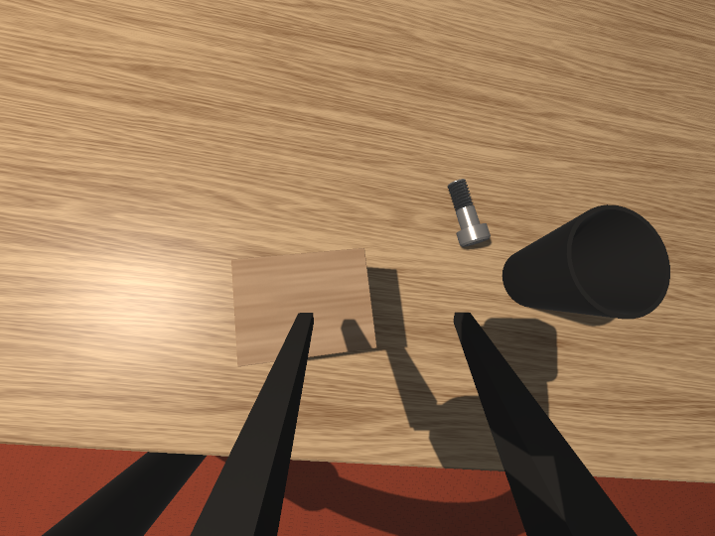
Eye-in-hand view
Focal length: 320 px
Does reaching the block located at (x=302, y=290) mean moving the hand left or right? Left
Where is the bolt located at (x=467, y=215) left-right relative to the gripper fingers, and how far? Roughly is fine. Right 3 inches
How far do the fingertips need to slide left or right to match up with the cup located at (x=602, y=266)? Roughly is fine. Right 7 inches
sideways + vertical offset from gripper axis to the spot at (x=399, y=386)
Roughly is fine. Right 1 inch / down 4 inches
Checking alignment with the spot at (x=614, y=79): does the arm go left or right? Right
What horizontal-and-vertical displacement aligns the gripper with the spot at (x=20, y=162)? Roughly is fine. Left 10 inches / up 2 inches
